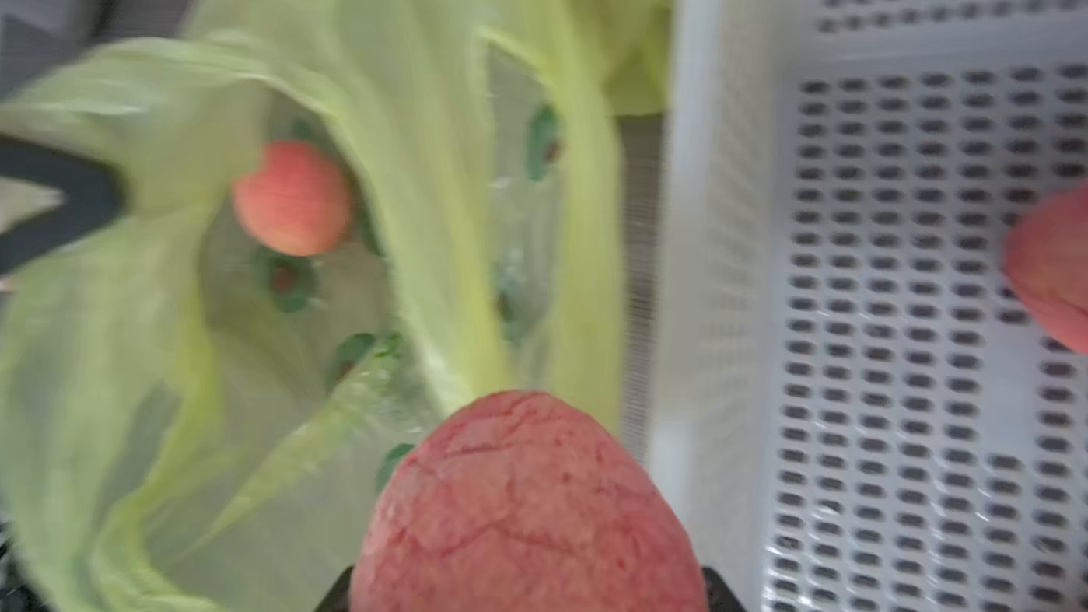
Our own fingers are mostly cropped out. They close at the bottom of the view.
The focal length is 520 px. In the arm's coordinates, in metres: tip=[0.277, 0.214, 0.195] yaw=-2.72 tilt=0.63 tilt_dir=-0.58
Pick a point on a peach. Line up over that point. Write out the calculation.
Peach: pixel (530, 551)
Spot straight below the gripper: (549, 594)
Offset right in the picture ~ 0.008 m, after correcting for the viewing angle (in raw pixels, the point is left of the landing spot)
Offset up in the picture ~ 0.018 m
Picture right, in the arm's axes = (cos(yaw), sin(yaw)) = (cos(-2.72), sin(-2.72)) = (-0.912, -0.409)
Picture up, in the arm's axes = (-sin(yaw), cos(yaw)) = (0.409, -0.912)
Move = offset right * picture right + offset up * picture up = 0.008 * (-0.912, -0.409) + 0.018 * (0.409, -0.912) = (0.000, -0.020) m
Goal = tip + move = (0.277, 0.214) + (0.000, -0.020) = (0.277, 0.194) m
Distance to move = sqrt(0.000**2 + (-0.020)**2) = 0.02000 m
Lined up before moving (within 0.02 m)? 0.02000 >= 0.02, so no
